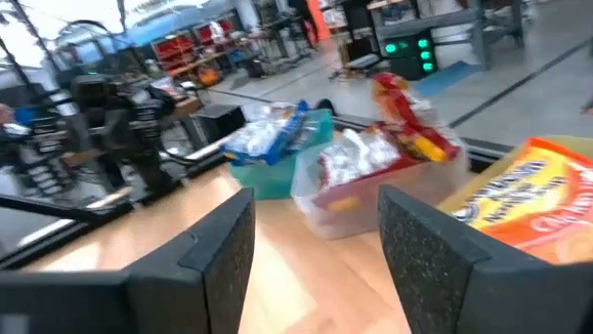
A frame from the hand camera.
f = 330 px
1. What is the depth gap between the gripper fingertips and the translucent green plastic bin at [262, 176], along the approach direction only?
The translucent green plastic bin at [262, 176]: 36.1 centimetres.
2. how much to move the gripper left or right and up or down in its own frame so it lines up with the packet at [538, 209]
The sideways and vertical offset from the gripper's axis to the packet at [538, 209] is 15.3 centimetres to the right and 5.5 centimetres down.
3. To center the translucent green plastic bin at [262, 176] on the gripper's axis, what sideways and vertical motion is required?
Shift 4.7 centimetres to the left and 15.9 centimetres down.
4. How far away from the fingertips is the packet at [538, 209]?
Around 18.6 centimetres, I'd say.
